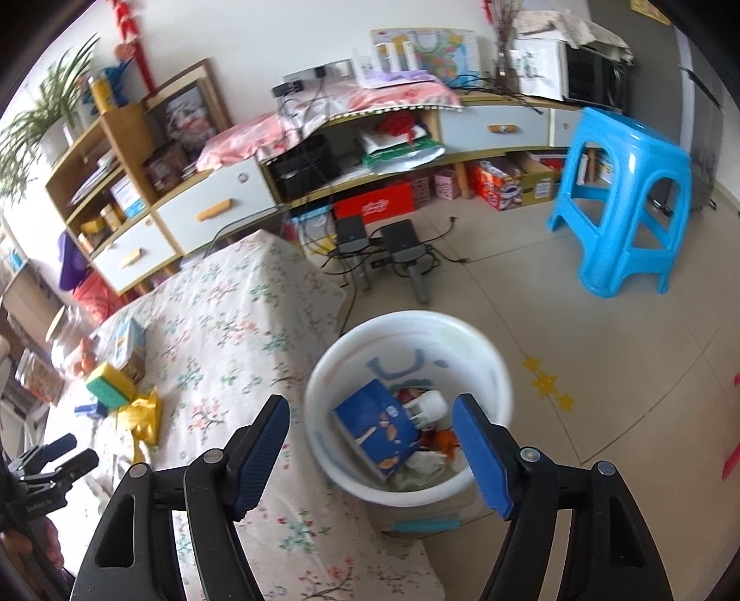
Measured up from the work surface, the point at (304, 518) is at 0.0 cm.
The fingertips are 9.6 cm off the work surface.
